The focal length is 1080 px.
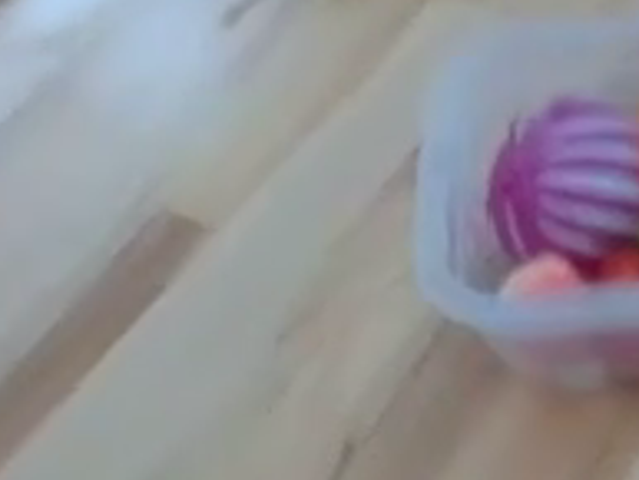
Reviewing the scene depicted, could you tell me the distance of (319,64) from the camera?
1.501 ft

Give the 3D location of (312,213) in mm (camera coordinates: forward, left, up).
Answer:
(395, 1, 9)

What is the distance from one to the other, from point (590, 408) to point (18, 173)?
256mm

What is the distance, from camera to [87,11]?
532mm

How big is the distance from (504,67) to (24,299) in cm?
18.4

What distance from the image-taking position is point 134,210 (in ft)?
1.389

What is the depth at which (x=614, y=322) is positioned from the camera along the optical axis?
0.257 meters

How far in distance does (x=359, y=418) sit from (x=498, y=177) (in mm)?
84

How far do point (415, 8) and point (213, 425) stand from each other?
0.214 m

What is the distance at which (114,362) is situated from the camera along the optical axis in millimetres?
371

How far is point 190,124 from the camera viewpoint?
1.485ft

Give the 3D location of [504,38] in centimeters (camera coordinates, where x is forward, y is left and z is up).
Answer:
(34.6, -5.9, 6.4)

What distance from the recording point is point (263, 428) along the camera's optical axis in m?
0.332

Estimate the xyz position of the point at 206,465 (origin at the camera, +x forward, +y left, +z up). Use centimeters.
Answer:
(33.0, 3.2, -6.7)

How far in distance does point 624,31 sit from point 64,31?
10.91 inches

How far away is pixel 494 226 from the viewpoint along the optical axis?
1.061ft

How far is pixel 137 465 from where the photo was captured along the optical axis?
338 millimetres
